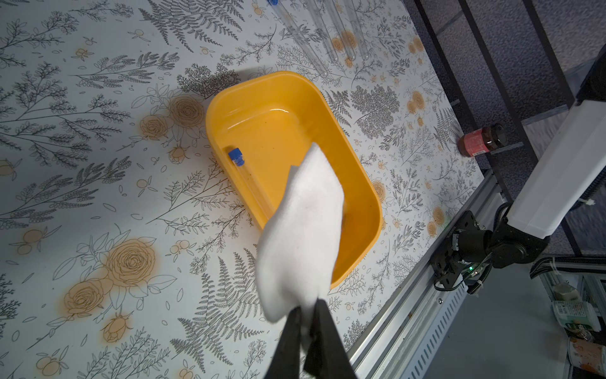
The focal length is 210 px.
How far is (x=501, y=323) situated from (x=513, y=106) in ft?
1.646

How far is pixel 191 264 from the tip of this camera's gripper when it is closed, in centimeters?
19.8

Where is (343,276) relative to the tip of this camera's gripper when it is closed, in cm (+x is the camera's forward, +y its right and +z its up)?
(15.8, 4.5, -4.8)

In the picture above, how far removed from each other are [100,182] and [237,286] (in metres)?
0.179

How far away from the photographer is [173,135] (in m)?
0.258

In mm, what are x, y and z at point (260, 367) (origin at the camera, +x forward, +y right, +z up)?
(253, -55, -199)

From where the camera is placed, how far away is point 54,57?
0.723ft

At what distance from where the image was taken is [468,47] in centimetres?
56.9

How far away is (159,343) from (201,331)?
0.038m

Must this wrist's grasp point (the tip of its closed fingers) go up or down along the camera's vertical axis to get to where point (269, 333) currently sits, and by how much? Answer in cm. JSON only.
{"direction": "down", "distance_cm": 11.9}

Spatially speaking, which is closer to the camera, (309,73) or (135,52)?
(135,52)

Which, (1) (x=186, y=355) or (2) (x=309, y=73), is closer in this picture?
(1) (x=186, y=355)

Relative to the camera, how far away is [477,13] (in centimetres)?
53.1

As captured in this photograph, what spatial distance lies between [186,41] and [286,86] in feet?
0.478

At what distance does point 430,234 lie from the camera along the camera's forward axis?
0.445 metres

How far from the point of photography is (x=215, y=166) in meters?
0.274

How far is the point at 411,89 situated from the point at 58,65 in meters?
0.601

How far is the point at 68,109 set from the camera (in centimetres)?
21.8

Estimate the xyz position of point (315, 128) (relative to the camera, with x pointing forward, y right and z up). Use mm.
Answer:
(325, 14, 85)

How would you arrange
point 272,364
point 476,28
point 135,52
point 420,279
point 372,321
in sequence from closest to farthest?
point 272,364 → point 135,52 → point 372,321 → point 420,279 → point 476,28

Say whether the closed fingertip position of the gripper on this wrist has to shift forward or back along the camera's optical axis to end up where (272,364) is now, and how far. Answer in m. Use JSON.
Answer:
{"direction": "back", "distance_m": 0.033}

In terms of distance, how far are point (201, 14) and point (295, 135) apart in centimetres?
20.8

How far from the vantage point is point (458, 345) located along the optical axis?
1.371 ft

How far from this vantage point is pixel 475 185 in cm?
57.0

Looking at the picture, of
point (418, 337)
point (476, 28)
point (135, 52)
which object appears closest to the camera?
point (135, 52)

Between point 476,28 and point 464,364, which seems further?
point 476,28

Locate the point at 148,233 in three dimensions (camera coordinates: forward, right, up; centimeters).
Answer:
(22.9, -17.0, -4.5)
